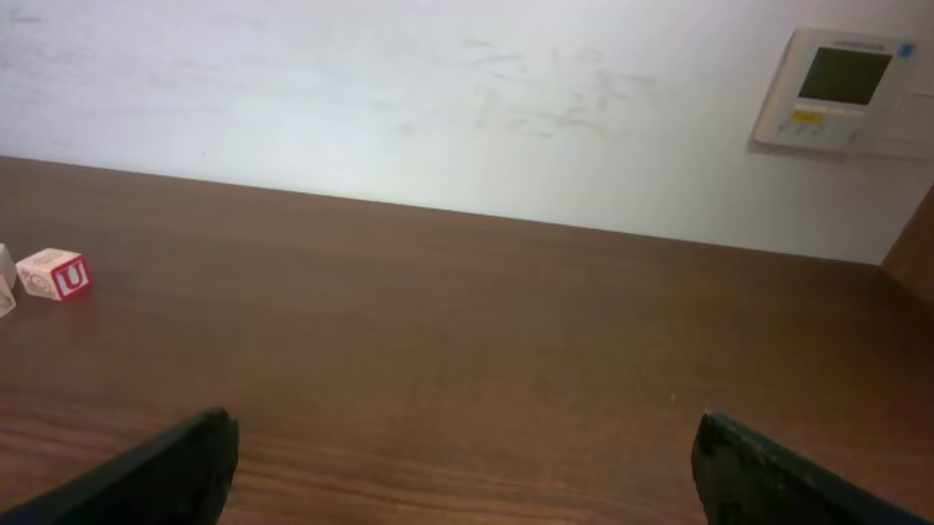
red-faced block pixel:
(56,273)
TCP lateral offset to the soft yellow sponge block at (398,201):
soft yellow sponge block not found
